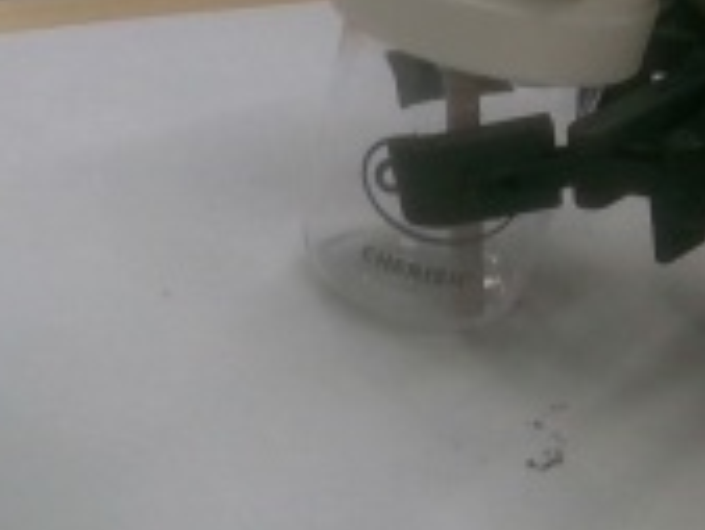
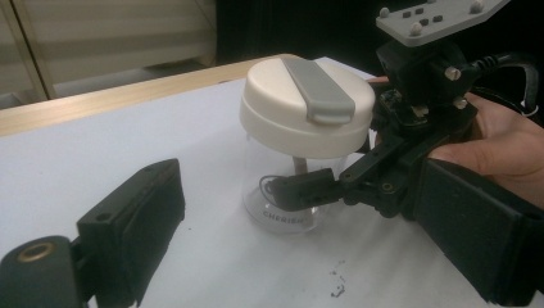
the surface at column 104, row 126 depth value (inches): 12
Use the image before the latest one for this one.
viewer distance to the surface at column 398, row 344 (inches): 11
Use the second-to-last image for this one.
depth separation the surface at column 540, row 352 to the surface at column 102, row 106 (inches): 3
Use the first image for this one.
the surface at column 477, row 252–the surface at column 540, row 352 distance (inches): 2
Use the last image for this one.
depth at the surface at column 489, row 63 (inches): 5
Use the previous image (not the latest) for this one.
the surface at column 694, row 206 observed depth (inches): 8
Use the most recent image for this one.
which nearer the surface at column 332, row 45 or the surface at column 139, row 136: surface at column 139, row 136
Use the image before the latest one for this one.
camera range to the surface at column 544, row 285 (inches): 12
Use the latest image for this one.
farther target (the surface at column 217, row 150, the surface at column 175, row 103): surface at column 175, row 103
